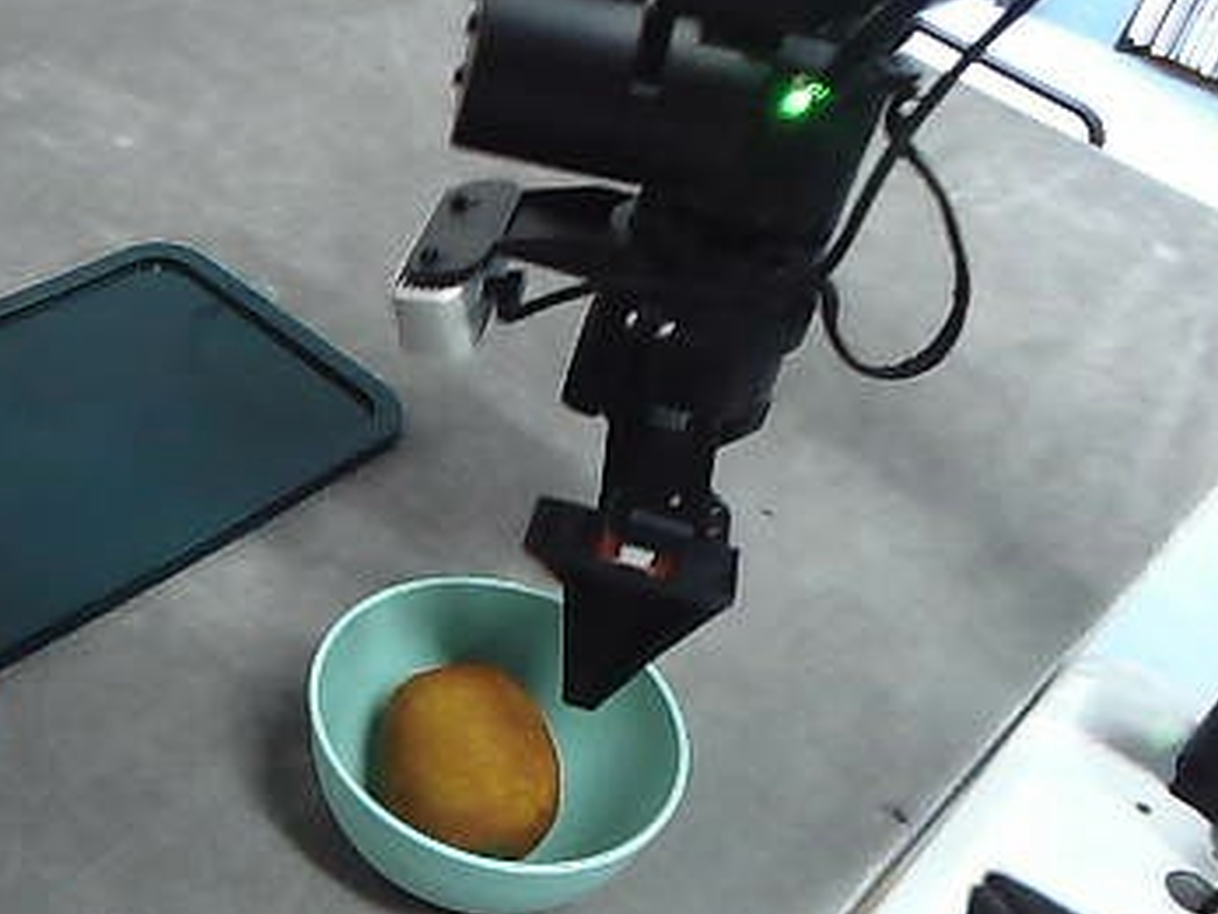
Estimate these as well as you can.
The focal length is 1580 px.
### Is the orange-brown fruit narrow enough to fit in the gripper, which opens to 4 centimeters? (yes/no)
no

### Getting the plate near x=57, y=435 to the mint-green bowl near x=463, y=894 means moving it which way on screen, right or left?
right

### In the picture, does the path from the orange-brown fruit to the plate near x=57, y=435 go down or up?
up

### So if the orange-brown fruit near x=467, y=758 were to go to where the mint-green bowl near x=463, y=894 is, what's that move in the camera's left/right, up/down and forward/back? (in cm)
0.2 to the left, then 3.8 down, then 1.7 back

